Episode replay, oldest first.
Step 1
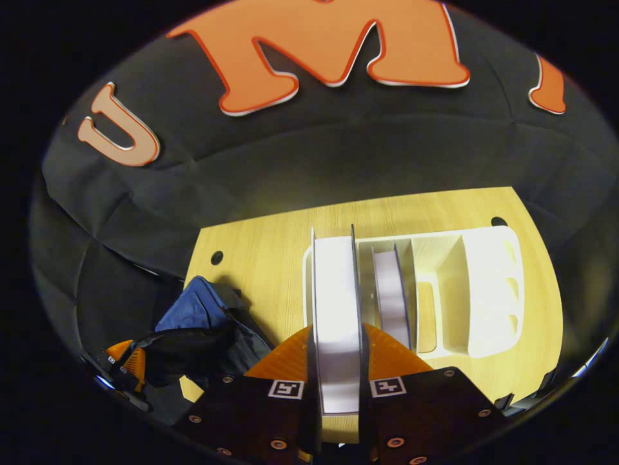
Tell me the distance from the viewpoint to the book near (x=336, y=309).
About 122 millimetres
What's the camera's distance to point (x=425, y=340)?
About 317 millimetres
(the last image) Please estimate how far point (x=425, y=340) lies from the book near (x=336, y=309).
About 347 millimetres
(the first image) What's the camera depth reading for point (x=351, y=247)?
About 141 millimetres
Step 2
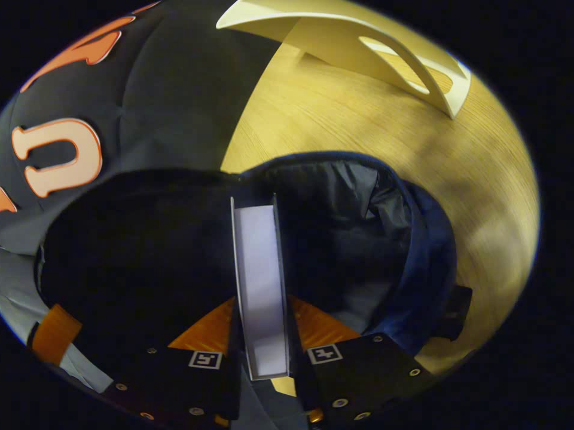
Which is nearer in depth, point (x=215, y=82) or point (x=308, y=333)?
Point (x=308, y=333)
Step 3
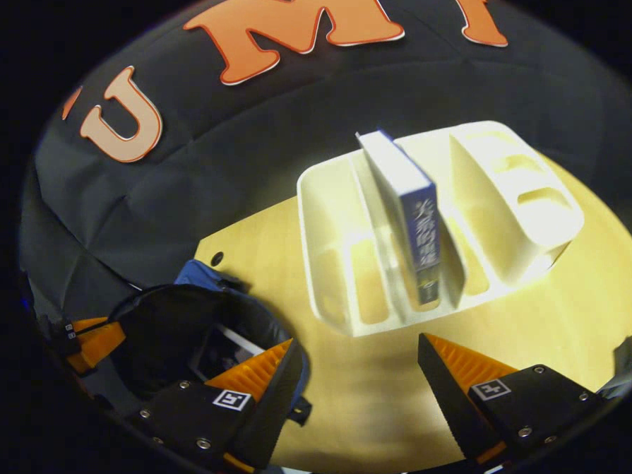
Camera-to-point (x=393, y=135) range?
About 477 millimetres
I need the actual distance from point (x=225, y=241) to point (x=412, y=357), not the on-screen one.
About 606 millimetres
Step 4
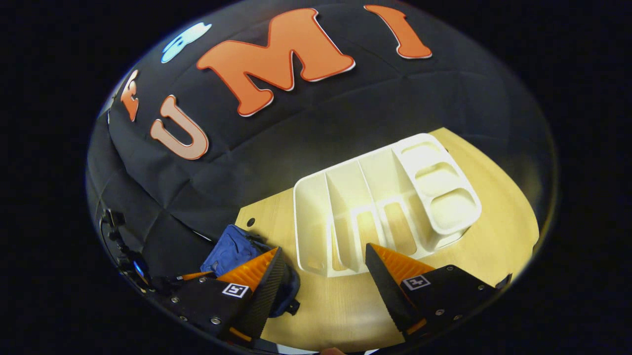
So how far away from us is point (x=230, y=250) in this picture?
About 429 millimetres
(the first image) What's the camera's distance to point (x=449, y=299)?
About 306 millimetres
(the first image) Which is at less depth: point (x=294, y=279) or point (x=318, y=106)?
Point (x=318, y=106)
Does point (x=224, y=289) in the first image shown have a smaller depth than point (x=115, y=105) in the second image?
No
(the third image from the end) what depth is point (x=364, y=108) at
About 185 millimetres
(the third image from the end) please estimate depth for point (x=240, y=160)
About 464 millimetres
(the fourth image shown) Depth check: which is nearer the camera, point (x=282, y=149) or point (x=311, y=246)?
Point (x=311, y=246)
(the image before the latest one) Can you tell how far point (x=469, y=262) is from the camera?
About 298 millimetres
